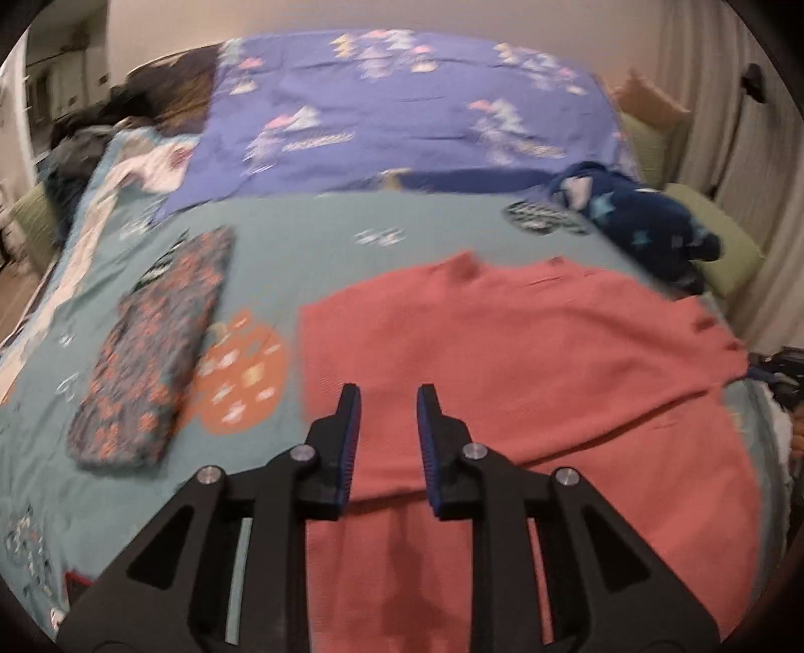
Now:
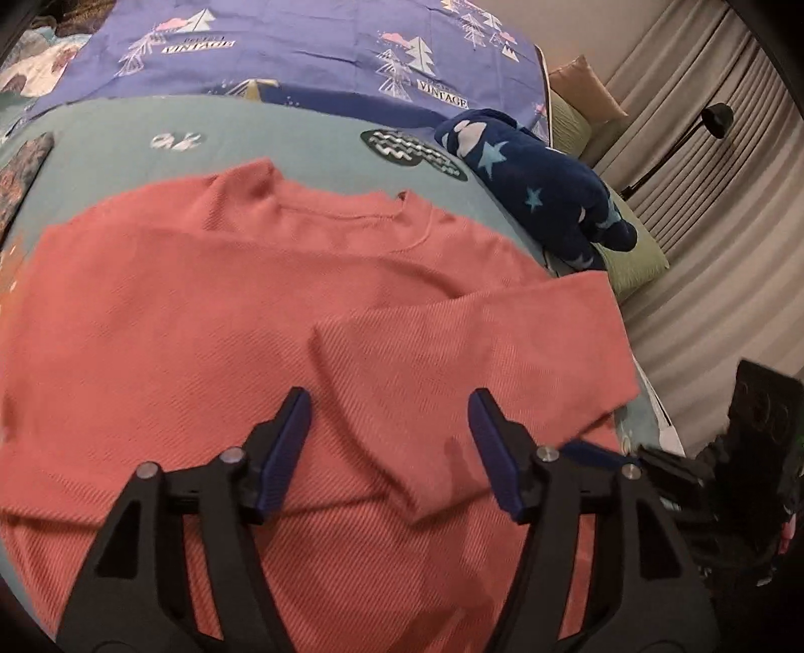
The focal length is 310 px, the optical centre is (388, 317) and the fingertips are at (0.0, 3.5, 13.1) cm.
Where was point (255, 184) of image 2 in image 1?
[467, 269]
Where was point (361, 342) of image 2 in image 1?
[549, 368]
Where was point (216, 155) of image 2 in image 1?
[419, 247]
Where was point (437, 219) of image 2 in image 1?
[584, 274]
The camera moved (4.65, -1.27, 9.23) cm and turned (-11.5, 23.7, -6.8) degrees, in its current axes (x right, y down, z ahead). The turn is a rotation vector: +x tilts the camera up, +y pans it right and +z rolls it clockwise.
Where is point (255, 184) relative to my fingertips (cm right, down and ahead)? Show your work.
Match in image 1: (467, 269)
Lens distortion: too large to triangulate
Depth by eye: about 16.2 cm
Right of the camera: about -8.0 cm
Down from the camera: about -8.0 cm
From the fingertips = (right, down, depth) - fingertips = (-8.0, -8.0, 16.2) - (0.0, 3.5, 13.1) = (-8.0, -11.5, 3.1) cm
Between the fingers? no
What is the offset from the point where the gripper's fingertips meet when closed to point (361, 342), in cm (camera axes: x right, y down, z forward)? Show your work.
Match in image 1: (549, 368)
Lens distortion: too large to triangulate
Depth by eye: about 13.1 cm
Right of the camera = (x - centre x) * depth / focal length = (361 - 388) * 13.1 / 310 = -1.1 cm
Down from the camera = (y - centre y) * depth / focal length = (342 - 317) * 13.1 / 310 = 1.1 cm
From the fingertips = (right, down, depth) - fingertips = (-1.1, 1.1, 13.1) - (0.0, 3.5, 13.1) = (-1.1, -2.4, 0.0) cm
Between the fingers? no
